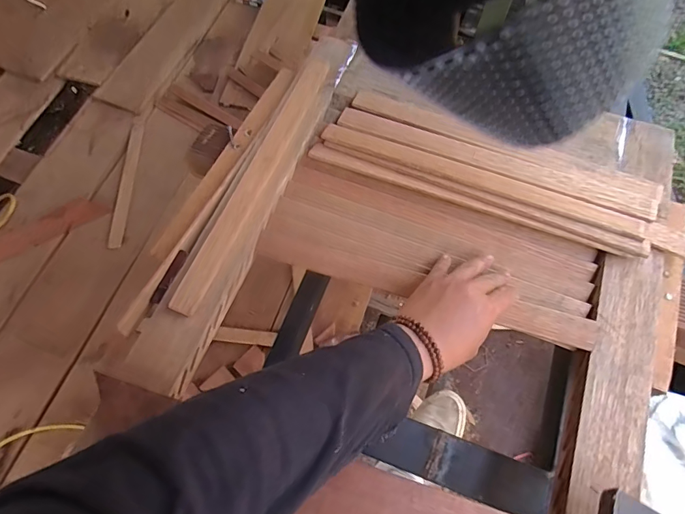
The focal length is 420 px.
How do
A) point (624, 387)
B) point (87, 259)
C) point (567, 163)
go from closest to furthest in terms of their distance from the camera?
1. point (624, 387)
2. point (567, 163)
3. point (87, 259)

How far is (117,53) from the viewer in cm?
131.8

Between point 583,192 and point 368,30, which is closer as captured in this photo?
point 583,192

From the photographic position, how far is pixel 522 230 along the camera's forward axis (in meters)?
0.495

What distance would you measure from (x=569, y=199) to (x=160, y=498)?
0.492m

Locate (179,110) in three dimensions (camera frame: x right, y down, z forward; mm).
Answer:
(-469, -420, 1216)

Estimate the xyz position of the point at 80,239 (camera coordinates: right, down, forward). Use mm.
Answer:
(-647, -44, 1047)

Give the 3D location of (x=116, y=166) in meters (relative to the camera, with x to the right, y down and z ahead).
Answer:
(-0.599, -0.240, 1.124)

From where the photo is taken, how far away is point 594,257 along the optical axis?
19.13 inches

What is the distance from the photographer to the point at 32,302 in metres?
0.981

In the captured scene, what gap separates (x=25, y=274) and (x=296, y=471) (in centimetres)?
104.0

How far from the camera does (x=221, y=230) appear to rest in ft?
1.601

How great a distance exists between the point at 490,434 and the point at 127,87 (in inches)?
63.37

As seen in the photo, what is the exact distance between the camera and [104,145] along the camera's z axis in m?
1.163

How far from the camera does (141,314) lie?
0.460 meters

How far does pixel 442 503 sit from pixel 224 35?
142.2 centimetres

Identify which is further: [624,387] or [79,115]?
[79,115]

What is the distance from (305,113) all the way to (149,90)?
2.855ft

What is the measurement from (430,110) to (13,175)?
1219mm

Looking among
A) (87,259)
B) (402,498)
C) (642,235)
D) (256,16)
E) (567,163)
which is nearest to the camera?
(402,498)

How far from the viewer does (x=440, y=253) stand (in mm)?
488

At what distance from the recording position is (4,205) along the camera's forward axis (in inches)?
43.08

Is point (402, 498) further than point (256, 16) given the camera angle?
No
